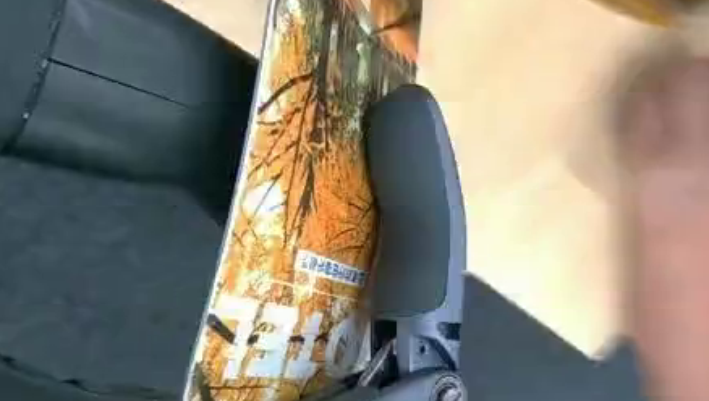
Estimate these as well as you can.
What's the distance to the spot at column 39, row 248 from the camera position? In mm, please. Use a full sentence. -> The spot at column 39, row 248 is at a depth of 1151 mm.
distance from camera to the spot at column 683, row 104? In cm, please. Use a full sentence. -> The spot at column 683, row 104 appears at a camera distance of 37.1 cm.
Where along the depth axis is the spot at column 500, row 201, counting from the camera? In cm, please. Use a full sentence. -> The estimated depth of the spot at column 500, row 201 from the camera is 41.3 cm.
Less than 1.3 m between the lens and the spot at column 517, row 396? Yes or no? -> No
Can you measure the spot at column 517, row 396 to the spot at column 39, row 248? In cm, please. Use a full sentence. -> The spot at column 517, row 396 and the spot at column 39, row 248 sit about 135.8 cm from each other.
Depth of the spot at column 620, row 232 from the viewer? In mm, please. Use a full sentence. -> The camera sees the spot at column 620, row 232 at a depth of 476 mm.
